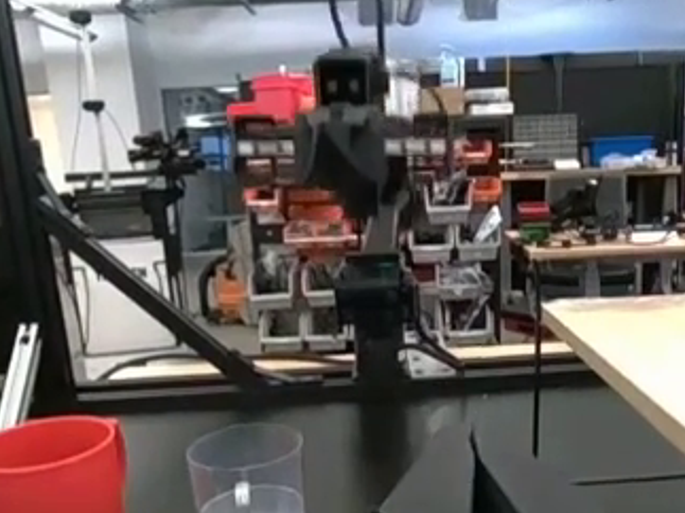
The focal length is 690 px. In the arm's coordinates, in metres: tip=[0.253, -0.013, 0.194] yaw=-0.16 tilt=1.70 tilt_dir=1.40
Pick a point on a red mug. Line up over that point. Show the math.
Red mug: pixel (47, 503)
Where the gripper would land: below the image
Error right in the image ≈ -0.226 m
Error up in the image ≈ 0.269 m
Image right, in the arm's axes = (cos(yaw), sin(yaw)) = (cos(-0.16), sin(-0.16)) = (0.987, -0.159)
Image up, in the arm's axes = (-sin(yaw), cos(yaw)) = (0.159, 0.987)
Move = error right × image right + error up × image up = -0.226 × (0.987, -0.159) + 0.269 × (0.159, 0.987) = (-0.180, 0.301) m
Goal = tip + move = (0.253, -0.013) + (-0.180, 0.301) = (0.073, 0.288) m
Length of the move = √((-0.180)² + 0.301²) = 0.351 m
Lined up before the move (within 0.02 m)? 0.351 ≥ 0.02, so no
